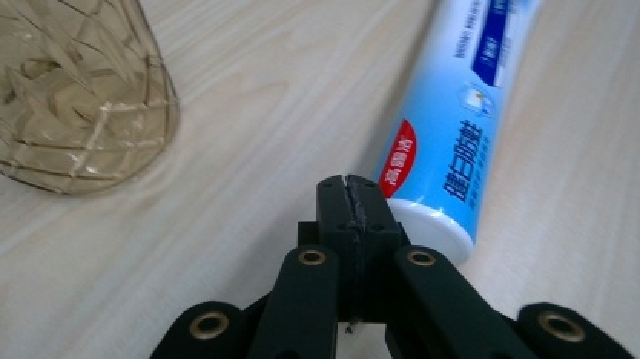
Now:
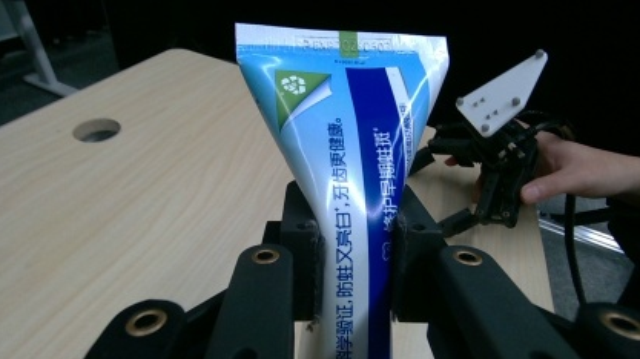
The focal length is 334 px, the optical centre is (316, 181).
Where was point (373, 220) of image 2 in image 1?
moved
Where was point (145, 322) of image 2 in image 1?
on the gripper
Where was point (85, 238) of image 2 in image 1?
out of view
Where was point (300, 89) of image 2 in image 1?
out of view
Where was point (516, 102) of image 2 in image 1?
out of view
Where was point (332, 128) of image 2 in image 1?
moved
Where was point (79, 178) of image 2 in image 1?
out of view
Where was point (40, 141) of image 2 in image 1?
out of view
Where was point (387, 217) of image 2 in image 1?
moved
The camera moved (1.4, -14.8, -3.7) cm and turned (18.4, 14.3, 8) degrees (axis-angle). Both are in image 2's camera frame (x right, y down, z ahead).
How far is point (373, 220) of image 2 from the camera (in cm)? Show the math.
In image 1: it moved, so can't triangulate
Depth by eye ≈ 8.2 cm
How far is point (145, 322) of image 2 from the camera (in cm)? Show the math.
In image 1: it moves with the camera, so can't triangulate
Depth by eye ≈ 5.8 cm
